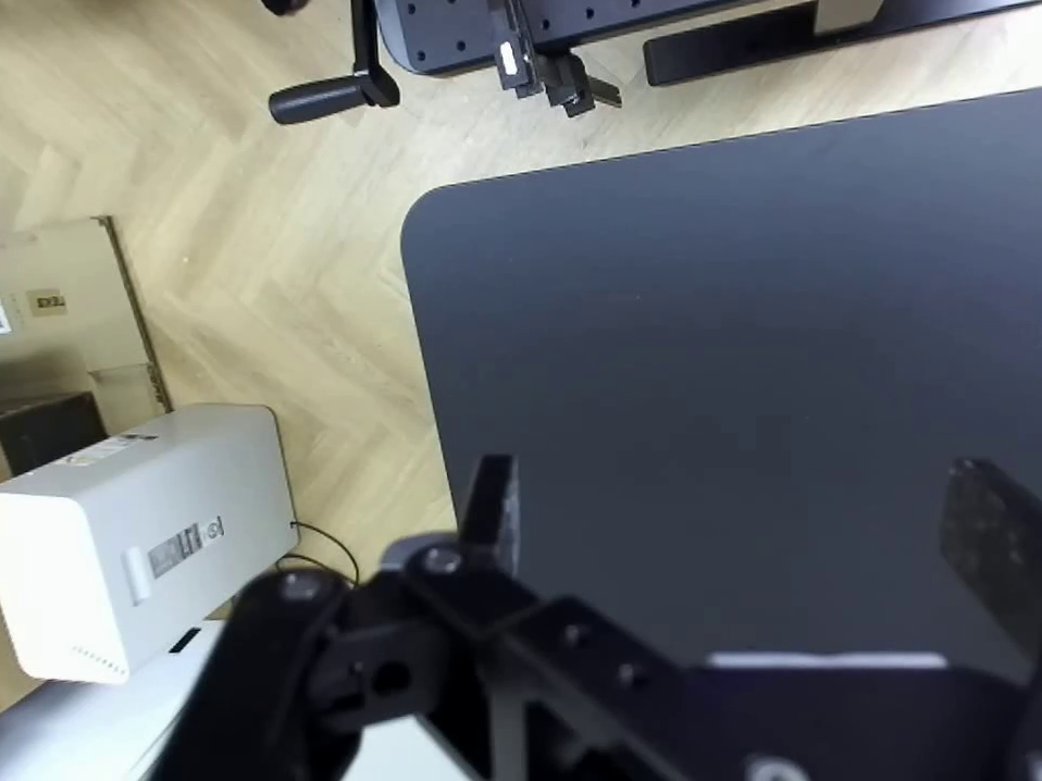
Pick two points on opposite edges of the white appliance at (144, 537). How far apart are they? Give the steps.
True size: about 37.8 cm
Opposite edges: (105, 439), (183, 631)
Size in the image = sqrt((183 - 105)^2 + (631 - 439)^2) = 207 px
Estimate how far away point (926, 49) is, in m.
1.179
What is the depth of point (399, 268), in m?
1.522
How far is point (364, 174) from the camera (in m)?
1.486
